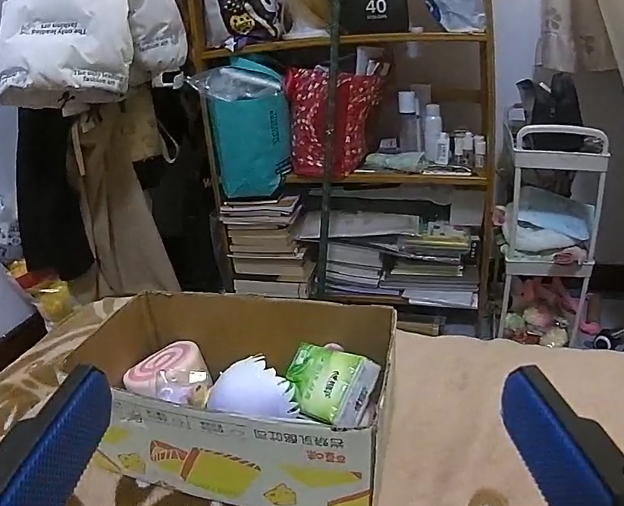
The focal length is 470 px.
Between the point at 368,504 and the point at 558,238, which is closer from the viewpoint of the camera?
the point at 368,504

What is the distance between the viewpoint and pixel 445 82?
3.825ft

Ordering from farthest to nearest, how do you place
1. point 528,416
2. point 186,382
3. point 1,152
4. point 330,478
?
point 1,152 > point 186,382 > point 330,478 > point 528,416

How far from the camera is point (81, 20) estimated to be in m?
0.740

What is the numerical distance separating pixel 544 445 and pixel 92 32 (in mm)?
944

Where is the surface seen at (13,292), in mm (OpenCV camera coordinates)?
(-901, 126, 1207)

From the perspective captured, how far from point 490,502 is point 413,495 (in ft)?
0.206

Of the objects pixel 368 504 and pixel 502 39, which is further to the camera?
pixel 502 39

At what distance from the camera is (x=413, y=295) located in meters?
1.167

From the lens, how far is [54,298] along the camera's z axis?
1.137m

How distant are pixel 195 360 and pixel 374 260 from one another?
81.2 cm

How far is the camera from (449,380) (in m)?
0.453

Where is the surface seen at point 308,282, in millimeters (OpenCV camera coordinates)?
(-8, 76, 1222)

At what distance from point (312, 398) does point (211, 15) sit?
95.9 cm

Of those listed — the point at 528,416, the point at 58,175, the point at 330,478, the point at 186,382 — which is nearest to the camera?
the point at 528,416

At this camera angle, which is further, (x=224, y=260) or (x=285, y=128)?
(x=224, y=260)

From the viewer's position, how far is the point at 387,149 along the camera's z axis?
116.4 cm

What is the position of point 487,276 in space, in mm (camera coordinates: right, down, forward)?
(434, 61, 1105)

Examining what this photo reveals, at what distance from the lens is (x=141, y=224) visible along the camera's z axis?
45.80 inches

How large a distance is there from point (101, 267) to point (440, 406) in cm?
103.3

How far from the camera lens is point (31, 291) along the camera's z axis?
3.671ft

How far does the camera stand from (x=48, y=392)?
0.473 metres

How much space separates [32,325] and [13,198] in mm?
404
